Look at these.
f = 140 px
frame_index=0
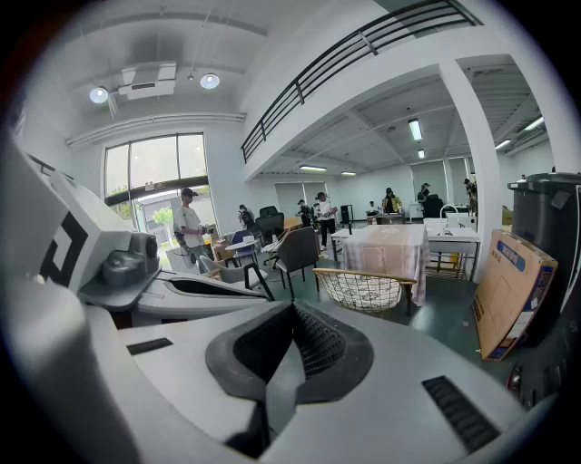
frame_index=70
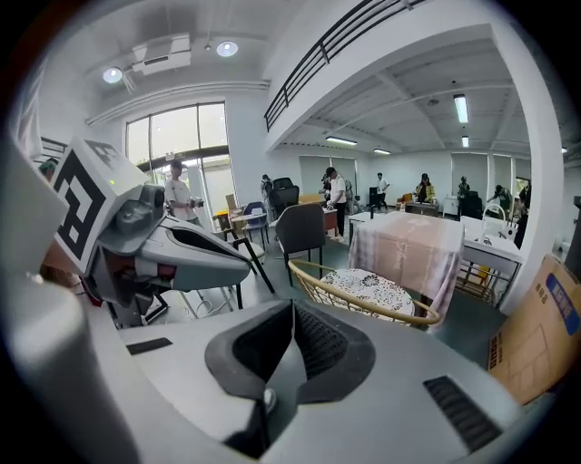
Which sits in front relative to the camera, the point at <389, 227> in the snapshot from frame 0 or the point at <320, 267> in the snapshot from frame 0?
the point at <389, 227> in the snapshot from frame 0
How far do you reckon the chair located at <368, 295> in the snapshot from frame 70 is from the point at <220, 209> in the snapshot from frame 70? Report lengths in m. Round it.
4.7 m
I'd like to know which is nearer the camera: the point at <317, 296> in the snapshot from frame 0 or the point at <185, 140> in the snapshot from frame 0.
the point at <317, 296> in the snapshot from frame 0
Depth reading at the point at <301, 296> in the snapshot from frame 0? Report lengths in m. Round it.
1.5 m
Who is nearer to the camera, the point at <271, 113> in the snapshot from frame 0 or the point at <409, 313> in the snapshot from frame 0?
the point at <409, 313> in the snapshot from frame 0
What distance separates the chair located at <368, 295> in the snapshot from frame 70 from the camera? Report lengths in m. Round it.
0.5 m
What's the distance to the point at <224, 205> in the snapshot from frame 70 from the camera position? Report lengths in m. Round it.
4.2 m
